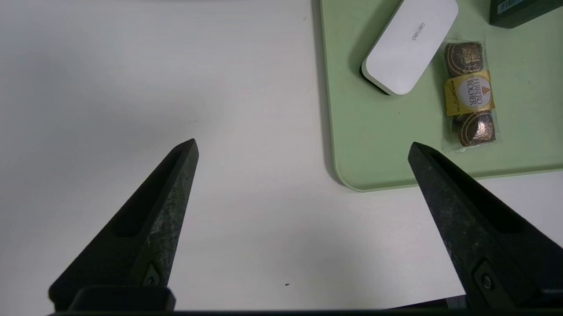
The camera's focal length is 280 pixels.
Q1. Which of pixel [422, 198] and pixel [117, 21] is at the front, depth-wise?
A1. pixel [117, 21]

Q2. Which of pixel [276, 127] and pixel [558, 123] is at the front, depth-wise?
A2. pixel [276, 127]

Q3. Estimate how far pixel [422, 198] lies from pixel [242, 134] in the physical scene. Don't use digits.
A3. two hundred twenty-five millimetres

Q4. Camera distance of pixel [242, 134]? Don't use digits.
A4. three hundred eight millimetres

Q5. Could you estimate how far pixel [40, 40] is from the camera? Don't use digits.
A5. two hundred eighty-one millimetres

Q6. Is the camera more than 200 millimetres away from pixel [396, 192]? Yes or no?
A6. yes

